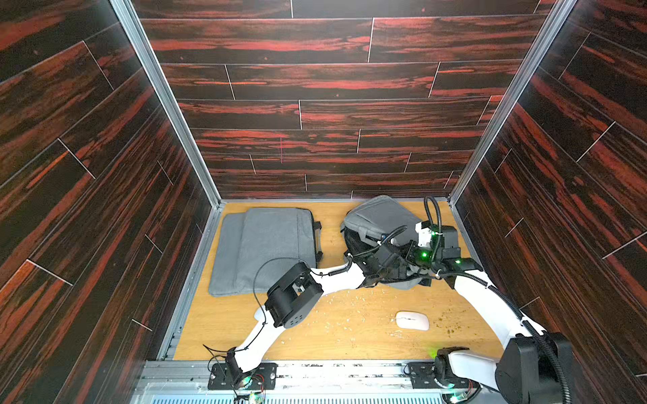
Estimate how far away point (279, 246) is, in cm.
97.2
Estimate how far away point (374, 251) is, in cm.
74.1
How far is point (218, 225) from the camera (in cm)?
112.4
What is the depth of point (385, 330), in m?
0.841
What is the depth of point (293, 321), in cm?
54.6
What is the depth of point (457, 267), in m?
0.592
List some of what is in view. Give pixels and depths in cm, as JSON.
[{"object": "right white pink computer mouse", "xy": [414, 320], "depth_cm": 83.9}, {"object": "aluminium front rail", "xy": [386, 378], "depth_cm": 75.9}]
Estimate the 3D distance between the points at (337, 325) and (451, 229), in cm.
48.1
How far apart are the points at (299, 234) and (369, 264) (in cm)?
37.9
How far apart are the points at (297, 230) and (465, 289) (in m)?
0.648
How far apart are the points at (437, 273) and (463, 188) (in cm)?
73.1
